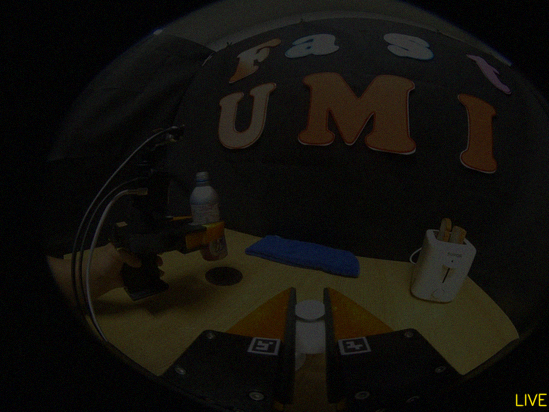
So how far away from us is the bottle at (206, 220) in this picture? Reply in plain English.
Around 30 cm.
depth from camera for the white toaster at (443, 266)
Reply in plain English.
The camera is 24 cm from the white toaster at (443, 266).
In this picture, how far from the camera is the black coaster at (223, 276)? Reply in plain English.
Close to 45 cm.
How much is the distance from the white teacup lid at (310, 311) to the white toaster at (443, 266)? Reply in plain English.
Approximately 35 cm.
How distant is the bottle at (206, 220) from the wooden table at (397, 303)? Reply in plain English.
It comes to 46 cm.
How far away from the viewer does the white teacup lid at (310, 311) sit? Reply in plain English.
It's 11 cm away.
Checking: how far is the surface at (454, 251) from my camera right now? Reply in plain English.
The depth is 22 cm.
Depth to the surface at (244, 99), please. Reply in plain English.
It's about 69 cm away.
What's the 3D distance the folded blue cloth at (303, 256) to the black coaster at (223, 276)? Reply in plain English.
Best guess: 26 cm.
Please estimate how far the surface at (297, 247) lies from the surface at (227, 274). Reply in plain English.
I'd say 27 cm.
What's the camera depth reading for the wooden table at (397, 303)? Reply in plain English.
Estimated at 29 cm.
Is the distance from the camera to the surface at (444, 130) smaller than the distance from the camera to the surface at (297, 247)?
Yes.
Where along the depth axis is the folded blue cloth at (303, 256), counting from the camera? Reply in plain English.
Somewhere near 56 cm.
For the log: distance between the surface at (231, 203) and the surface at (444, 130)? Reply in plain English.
My estimate is 91 cm.
